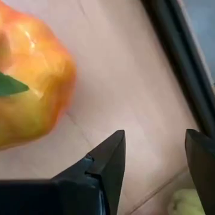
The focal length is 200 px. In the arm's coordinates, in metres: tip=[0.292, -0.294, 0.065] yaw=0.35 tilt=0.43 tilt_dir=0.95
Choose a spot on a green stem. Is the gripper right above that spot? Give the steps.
Green stem: pixel (0, 78)
Where the gripper would land: (117, 120)
Offset right in the image: about -0.070 m
Offset up in the image: about 0.033 m
Image right, in the arm's axes = (cos(yaw), sin(yaw)) = (cos(0.35), sin(0.35)) = (0.939, 0.343)
Image up, in the arm's axes = (-sin(yaw), cos(yaw)) = (-0.343, 0.939)
Move = offset right * image right + offset up * image up = -0.070 * (0.939, 0.343) + 0.033 * (-0.343, 0.939) = (-0.077, 0.007) m
Goal = tip + move = (0.292, -0.294) + (-0.077, 0.007) = (0.215, -0.287) m
Length of the move = sqrt((-0.077)^2 + 0.007^2) = 0.077 m
Lined up (within 0.02 m)? 0.077 >= 0.02, so no
